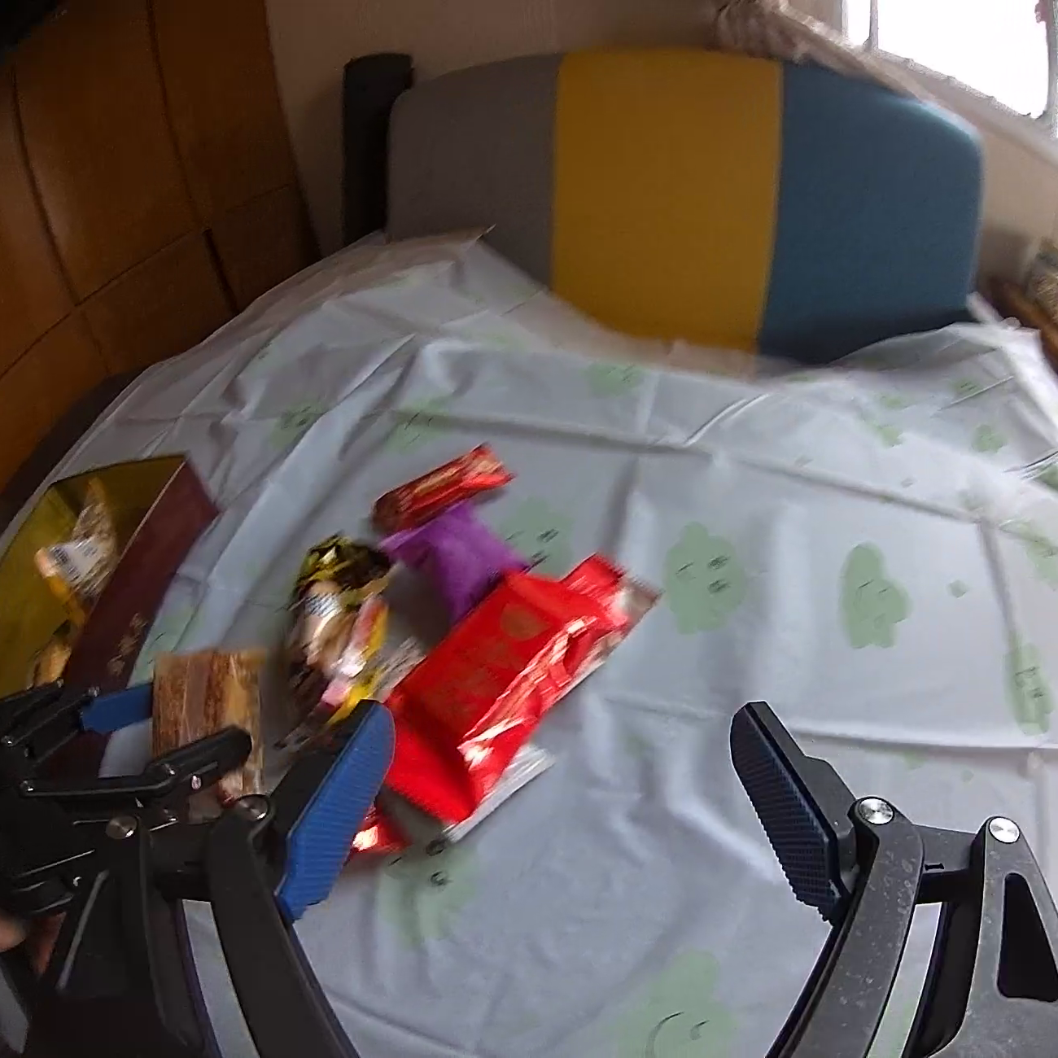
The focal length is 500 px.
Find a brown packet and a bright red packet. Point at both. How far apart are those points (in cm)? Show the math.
Brown packet: at (205, 692), depth: about 17.5 cm
Bright red packet: at (472, 703), depth: about 18.2 cm
Offset in the image plane: about 12.3 cm
Depth offset = 18.2 - 17.5 = 0.7 cm
Distance = sqrt(offset in the image plane^2 + depth offset^2) = sqrt(12.3^2 + 0.7^2) = 12.3 cm
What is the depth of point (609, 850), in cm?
17.2
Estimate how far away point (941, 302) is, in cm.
55.3
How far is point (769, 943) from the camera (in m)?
0.141
